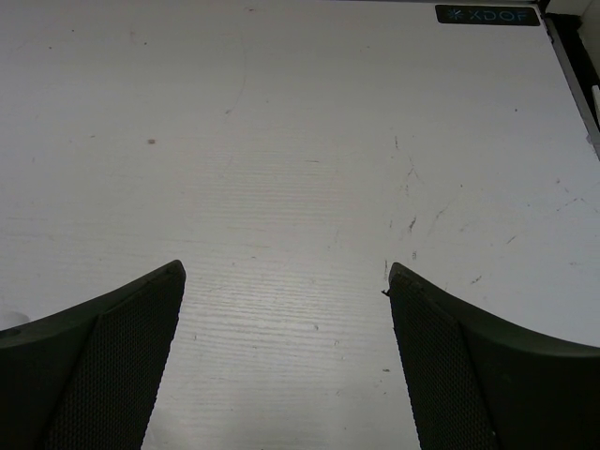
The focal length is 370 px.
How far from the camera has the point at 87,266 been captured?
270mm

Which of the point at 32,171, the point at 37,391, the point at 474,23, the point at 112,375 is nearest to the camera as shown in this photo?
the point at 37,391

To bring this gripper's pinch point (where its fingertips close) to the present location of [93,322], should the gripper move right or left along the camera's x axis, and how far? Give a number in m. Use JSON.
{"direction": "left", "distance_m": 0.043}

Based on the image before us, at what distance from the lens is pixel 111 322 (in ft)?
0.310

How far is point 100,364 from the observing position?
3.53 inches

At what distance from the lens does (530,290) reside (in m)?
0.260

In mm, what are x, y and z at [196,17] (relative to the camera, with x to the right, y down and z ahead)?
(-117, -241, 411)

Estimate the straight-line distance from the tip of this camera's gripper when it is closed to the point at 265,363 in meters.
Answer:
0.114

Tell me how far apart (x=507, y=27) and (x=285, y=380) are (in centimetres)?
43.3

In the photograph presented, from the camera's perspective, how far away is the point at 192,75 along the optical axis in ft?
1.204

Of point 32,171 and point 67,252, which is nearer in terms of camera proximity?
point 67,252

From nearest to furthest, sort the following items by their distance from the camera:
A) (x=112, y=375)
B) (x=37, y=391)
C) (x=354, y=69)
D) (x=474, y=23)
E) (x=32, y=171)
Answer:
1. (x=37, y=391)
2. (x=112, y=375)
3. (x=32, y=171)
4. (x=354, y=69)
5. (x=474, y=23)

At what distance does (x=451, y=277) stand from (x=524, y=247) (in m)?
0.065

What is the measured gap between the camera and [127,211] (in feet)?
0.960

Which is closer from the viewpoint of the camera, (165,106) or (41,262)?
(41,262)

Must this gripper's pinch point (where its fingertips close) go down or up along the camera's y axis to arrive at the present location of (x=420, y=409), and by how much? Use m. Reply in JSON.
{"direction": "down", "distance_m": 0.036}

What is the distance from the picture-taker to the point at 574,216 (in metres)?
0.288

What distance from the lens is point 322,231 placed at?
0.929 ft

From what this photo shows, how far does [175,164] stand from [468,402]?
29.3cm

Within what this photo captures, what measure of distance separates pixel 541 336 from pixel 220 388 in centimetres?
20.0

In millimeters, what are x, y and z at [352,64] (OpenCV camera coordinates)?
(53, -170, 373)

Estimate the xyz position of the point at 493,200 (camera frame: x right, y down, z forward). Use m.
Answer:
(0.157, -0.025, 0.296)

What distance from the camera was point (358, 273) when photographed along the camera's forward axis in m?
0.267

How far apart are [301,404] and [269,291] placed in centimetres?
7.7

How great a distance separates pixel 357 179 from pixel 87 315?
246mm

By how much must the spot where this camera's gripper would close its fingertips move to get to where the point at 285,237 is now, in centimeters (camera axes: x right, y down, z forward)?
(-0.5, -1.1, 13.1)

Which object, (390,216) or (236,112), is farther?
(236,112)
